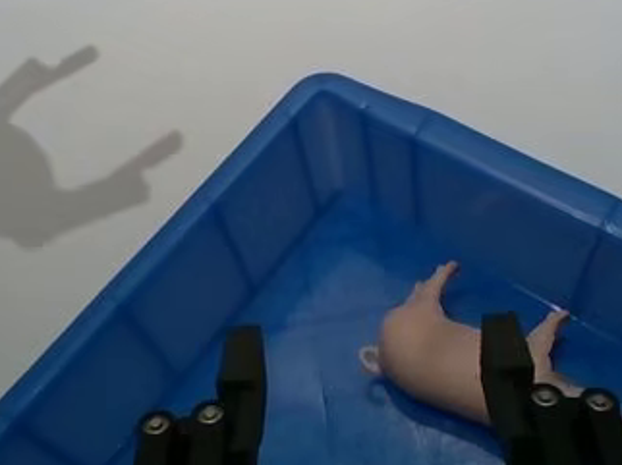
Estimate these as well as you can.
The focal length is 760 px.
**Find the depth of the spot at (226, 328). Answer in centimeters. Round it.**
approximately 32 centimeters

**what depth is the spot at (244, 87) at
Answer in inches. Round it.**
approximately 16 inches

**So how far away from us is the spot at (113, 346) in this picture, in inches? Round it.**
approximately 10 inches

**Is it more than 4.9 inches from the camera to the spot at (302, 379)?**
yes

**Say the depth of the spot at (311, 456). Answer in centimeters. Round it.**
approximately 29 centimeters

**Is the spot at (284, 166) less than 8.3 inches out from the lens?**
no

